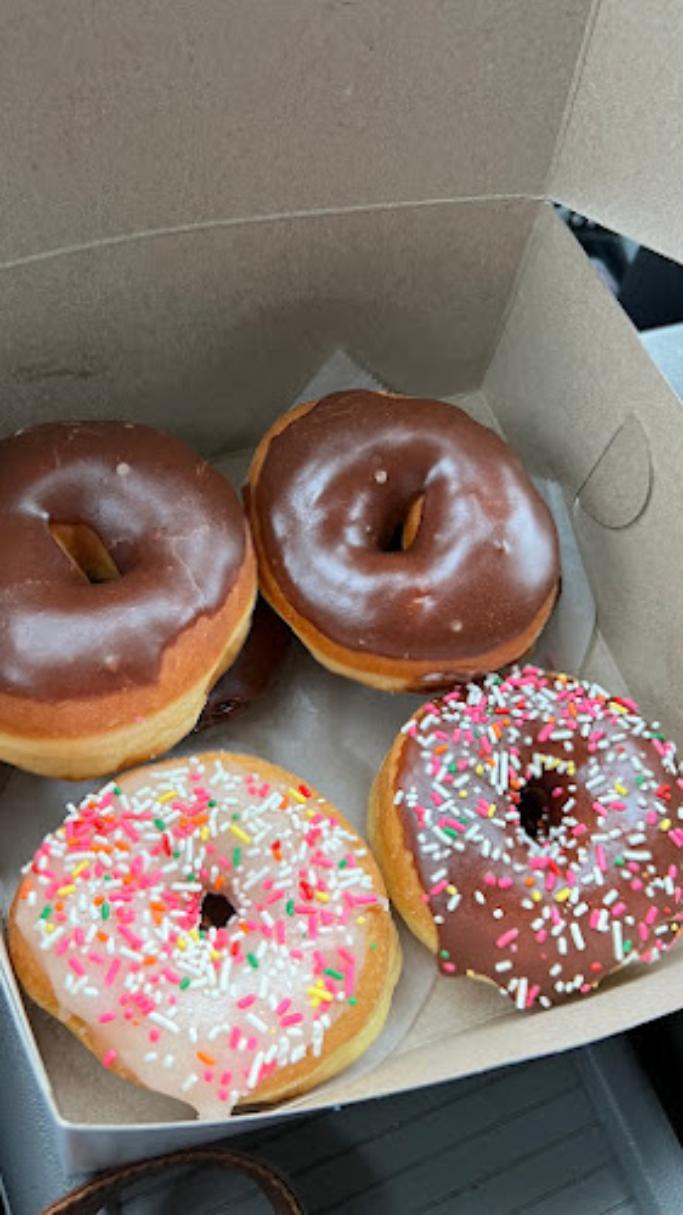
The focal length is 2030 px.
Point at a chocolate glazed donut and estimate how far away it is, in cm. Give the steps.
Location: (402, 540)
Edge pixels: (268, 433), (531, 645)
Size in pixels = √((531 − 268)² + (645 − 433)²) = 338 px
Actual size ≈ 9.0 cm
Depth = focal length × actual size ÷ size in pixels = 2030 × 9.0 ÷ 338 = 54.1 cm
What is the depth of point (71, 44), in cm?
46.5
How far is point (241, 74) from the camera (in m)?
0.49
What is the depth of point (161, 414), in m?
0.57
